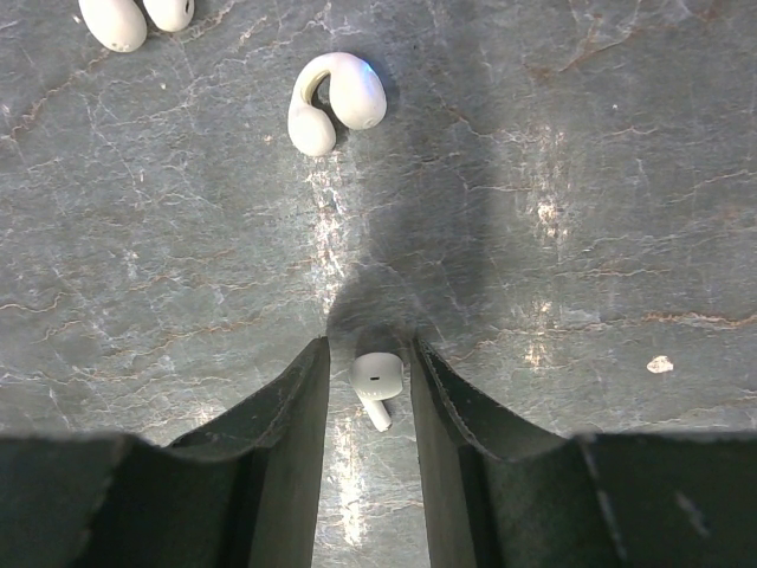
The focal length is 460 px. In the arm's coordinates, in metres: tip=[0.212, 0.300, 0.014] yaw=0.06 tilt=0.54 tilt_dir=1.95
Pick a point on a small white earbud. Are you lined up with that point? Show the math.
Small white earbud: pixel (376, 372)
Going straight down, the gripper lands at: (373, 342)
Error right in the image ~ 0.002 m
Error up in the image ~ -0.009 m
Image right, in the arm's axes = (cos(yaw), sin(yaw)) = (cos(0.06), sin(0.06)) = (0.998, 0.060)
Image up, in the arm's axes = (-sin(yaw), cos(yaw)) = (-0.060, 0.998)
Move = error right * image right + error up * image up = 0.002 * (0.998, 0.060) + (-0.009) * (-0.060, 0.998) = (0.003, -0.009) m
New position = tip + move = (0.212, 0.300) + (0.003, -0.009) = (0.215, 0.291) m
Length of the move = sqrt(0.003**2 + (-0.009)**2) = 0.009 m
Lined up (within 0.02 m)? 0.009 < 0.02, so yes
